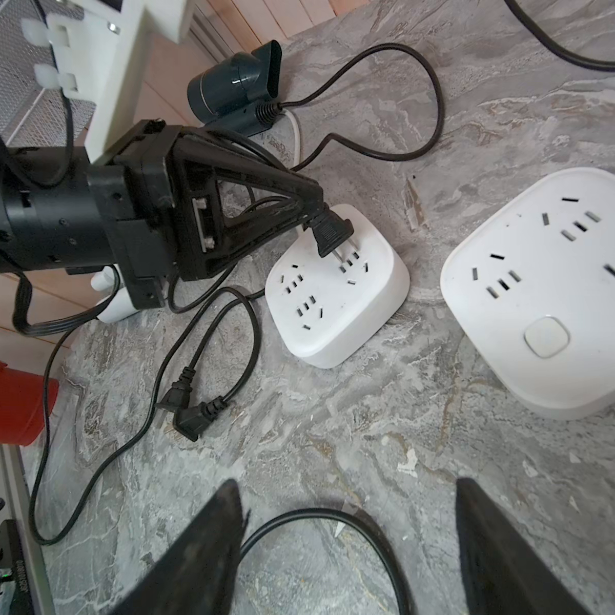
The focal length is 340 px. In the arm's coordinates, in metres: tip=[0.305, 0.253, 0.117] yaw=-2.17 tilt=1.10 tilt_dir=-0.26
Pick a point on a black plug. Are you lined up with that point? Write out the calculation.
Black plug: at (330, 234)
Where the gripper would land if lowered straight down: (466, 511)
Offset right in the image ≈ -0.047 m
Offset up in the image ≈ 0.145 m
Image right, in the arm's axes = (cos(yaw), sin(yaw)) = (cos(-2.17), sin(-2.17)) = (-0.564, -0.826)
Image up, in the arm's axes = (-sin(yaw), cos(yaw)) = (0.826, -0.564)
Move = offset right * image right + offset up * image up = -0.047 * (-0.564, -0.826) + 0.145 * (0.826, -0.564) = (0.146, -0.043) m
Target = tip + move = (0.305, 0.253) + (0.146, -0.043) = (0.451, 0.210) m
Length of the move = sqrt(0.146^2 + (-0.043)^2) = 0.152 m
Lined up (within 0.02 m)? 0.152 >= 0.02, so no
